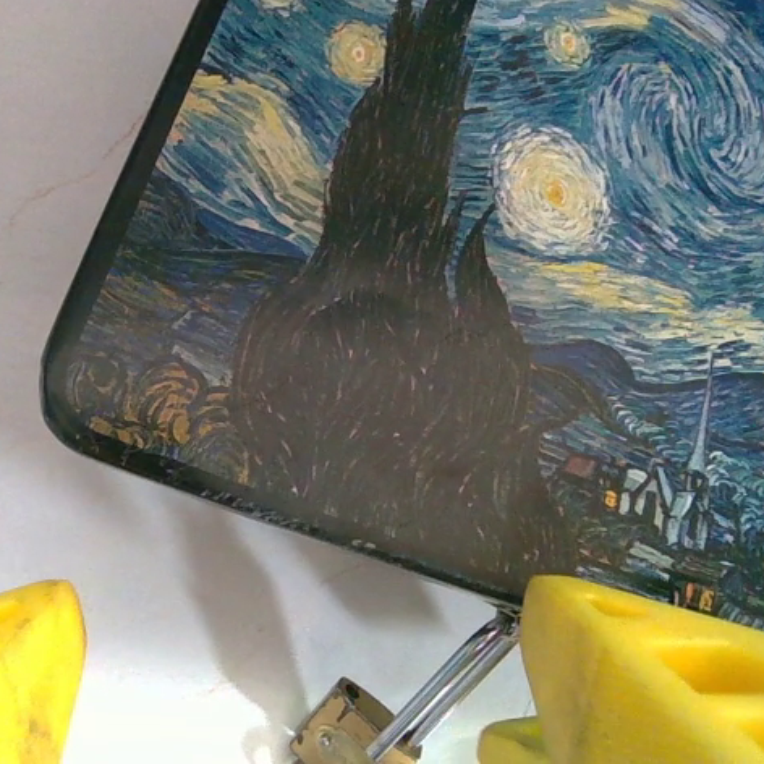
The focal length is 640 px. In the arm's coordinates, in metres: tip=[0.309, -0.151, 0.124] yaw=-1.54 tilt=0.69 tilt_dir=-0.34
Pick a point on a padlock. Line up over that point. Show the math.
Padlock: pixel (342, 737)
Spot straight below the gripper: (201, 552)
Error right in the image ≈ 0.040 m
Error up in the image ≈ -0.054 m
Image right, in the arm's axes = (cos(yaw), sin(yaw)) = (cos(-1.54), sin(-1.54)) = (0.031, -1.000)
Image up, in the arm's axes = (-sin(yaw), cos(yaw)) = (1.000, 0.031)
Move = error right * image right + error up * image up = 0.040 * (0.031, -1.000) + (-0.054) * (1.000, 0.031) = (-0.053, -0.042) m
Goal = tip + move = (0.309, -0.151) + (-0.053, -0.042) = (0.256, -0.193) m
Distance to move = sqrt((-0.053)^2 + (-0.042)^2) = 0.068 m
Lined up before the move (within 0.02 m)? 0.068 >= 0.02, so no
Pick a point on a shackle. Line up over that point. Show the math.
Shackle: pixel (452, 685)
Spot straight below the gripper: (201, 552)
Error right in the image ≈ 0.055 m
Error up in the image ≈ -0.031 m
Image right, in the arm's axes = (cos(yaw), sin(yaw)) = (cos(-1.54), sin(-1.54)) = (0.031, -1.000)
Image up, in the arm's axes = (-sin(yaw), cos(yaw)) = (1.000, 0.031)
Move = error right * image right + error up * image up = 0.055 * (0.031, -1.000) + (-0.031) * (1.000, 0.031) = (-0.029, -0.056) m
Goal = tip + move = (0.309, -0.151) + (-0.029, -0.056) = (0.280, -0.207) m
Distance to move = sqrt((-0.029)^2 + (-0.056)^2) = 0.063 m
Lined up before the move (within 0.02 m)? 0.063 >= 0.02, so no
